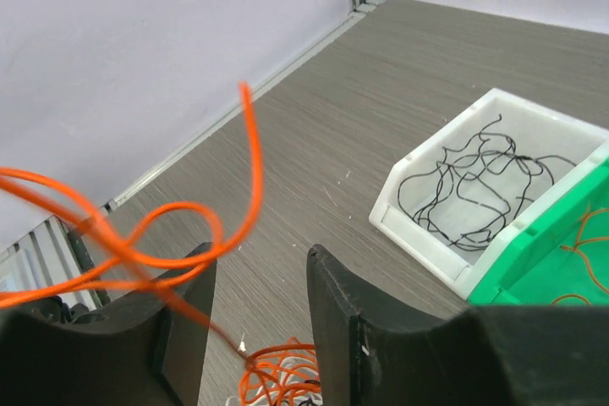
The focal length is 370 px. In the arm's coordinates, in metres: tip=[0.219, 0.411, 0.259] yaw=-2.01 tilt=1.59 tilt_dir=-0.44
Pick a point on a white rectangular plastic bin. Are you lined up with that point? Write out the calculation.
White rectangular plastic bin: pixel (491, 171)
Where the gripper would land if lowered vertically: (345, 396)
Error right in the image: about 0.192 m
Error up in the image: about 0.206 m
Image right, in the arm's axes = (cos(yaw), sin(yaw)) = (cos(-2.01), sin(-2.01)) = (-0.425, -0.905)
Image up, in the arm's axes = (-sin(yaw), cos(yaw)) = (0.905, -0.425)
Move = error right * image right + error up * image up = 0.192 * (-0.425, -0.905) + 0.206 * (0.905, -0.425) = (0.105, -0.261) m
Goal = tip + move = (0.219, 0.411) + (0.105, -0.261) = (0.324, 0.150) m
Distance to move = sqrt(0.105^2 + (-0.261)^2) = 0.281 m
Lined up (within 0.02 m)? 0.281 >= 0.02, so no
